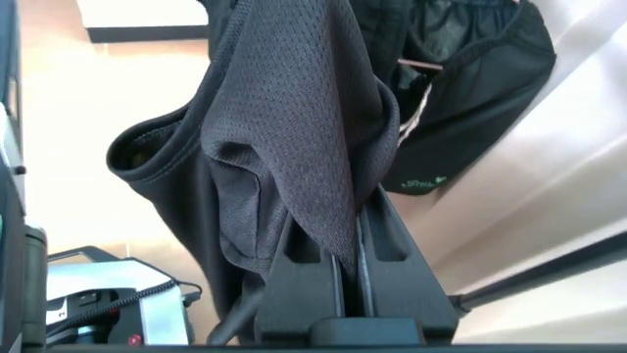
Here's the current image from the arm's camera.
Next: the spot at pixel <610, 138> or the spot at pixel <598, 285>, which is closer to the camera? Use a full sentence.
Between the spot at pixel <610, 138> and the spot at pixel <598, 285>, the one that comes first in depth is the spot at pixel <610, 138>.

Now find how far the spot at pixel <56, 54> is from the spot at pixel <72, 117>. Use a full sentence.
Measured in 3D, the distance from the spot at pixel <72, 117> to the spot at pixel <56, 54> is 15.0 in.

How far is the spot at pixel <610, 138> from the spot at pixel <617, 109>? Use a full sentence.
The distance separating the spot at pixel <610, 138> and the spot at pixel <617, 109> is roughly 1.7 in.

